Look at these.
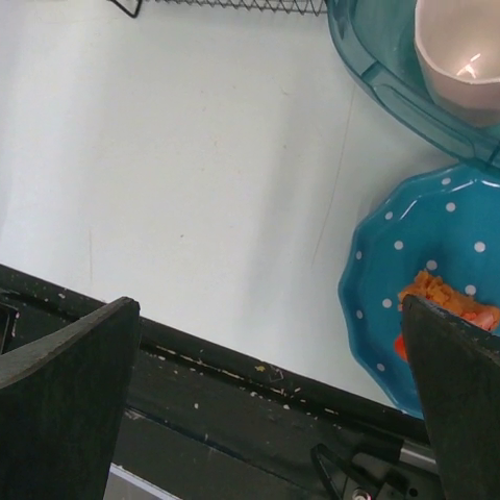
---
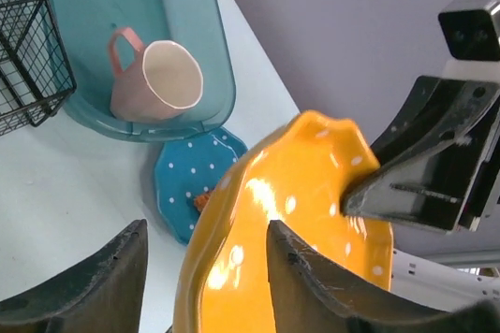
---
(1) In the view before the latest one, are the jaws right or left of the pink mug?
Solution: left
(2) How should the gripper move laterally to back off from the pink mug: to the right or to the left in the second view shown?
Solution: right
